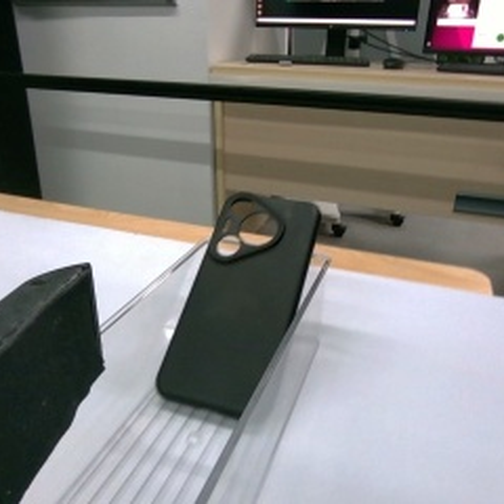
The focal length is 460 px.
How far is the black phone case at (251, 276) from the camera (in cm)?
32.8
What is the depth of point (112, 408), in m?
0.270
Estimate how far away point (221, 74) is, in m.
1.453
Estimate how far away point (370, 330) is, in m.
0.372
